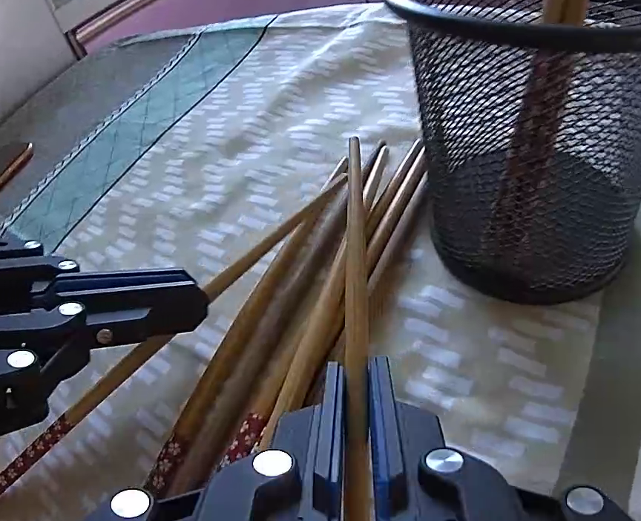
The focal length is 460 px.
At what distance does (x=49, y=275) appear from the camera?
14.5 cm

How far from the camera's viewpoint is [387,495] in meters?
0.074

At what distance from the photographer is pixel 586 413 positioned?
0.366 feet

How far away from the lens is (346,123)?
0.239 m

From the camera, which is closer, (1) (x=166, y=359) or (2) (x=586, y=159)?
(2) (x=586, y=159)

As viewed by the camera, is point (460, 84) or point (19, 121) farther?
point (19, 121)

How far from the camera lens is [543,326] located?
136 mm

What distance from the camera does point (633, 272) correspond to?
0.136 metres

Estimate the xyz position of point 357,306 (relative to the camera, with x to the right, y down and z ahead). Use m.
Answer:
(0.011, 0.014, 0.142)

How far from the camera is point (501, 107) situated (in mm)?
96

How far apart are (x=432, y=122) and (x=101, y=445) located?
0.533ft

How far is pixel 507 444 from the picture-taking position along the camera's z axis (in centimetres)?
11.5

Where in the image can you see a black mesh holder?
(542, 122)

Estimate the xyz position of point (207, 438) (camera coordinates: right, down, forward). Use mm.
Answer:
(-38, 59, 140)

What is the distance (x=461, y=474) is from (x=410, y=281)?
0.310 ft

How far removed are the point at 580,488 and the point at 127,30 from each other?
77.4cm

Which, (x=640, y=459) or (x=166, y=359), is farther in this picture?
(x=166, y=359)

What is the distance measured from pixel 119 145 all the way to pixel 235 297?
194mm
